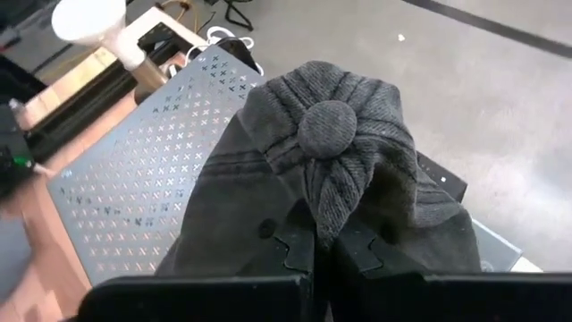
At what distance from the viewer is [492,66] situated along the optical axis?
137.0 cm

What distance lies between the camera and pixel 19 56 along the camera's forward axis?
2.328 m

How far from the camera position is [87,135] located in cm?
50.7

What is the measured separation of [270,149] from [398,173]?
0.046 metres

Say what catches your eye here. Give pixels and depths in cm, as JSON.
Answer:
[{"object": "dark grey hat", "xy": [325, 130], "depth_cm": 9.5}]

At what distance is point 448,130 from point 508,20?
73.6 cm

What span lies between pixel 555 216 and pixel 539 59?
2.476 feet

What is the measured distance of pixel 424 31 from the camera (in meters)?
1.556

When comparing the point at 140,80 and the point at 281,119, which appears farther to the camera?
the point at 140,80

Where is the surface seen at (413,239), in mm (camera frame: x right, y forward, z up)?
(48, 115, -31)

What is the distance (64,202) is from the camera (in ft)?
0.853

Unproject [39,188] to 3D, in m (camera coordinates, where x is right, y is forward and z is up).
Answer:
(-0.415, 0.471, -0.043)

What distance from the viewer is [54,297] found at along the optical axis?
0.375 meters

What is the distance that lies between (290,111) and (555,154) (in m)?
1.468

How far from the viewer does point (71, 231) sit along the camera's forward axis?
0.244 m

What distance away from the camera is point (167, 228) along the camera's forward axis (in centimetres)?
22.2

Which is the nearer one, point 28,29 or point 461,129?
point 461,129

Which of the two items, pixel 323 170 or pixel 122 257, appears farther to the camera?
pixel 122 257
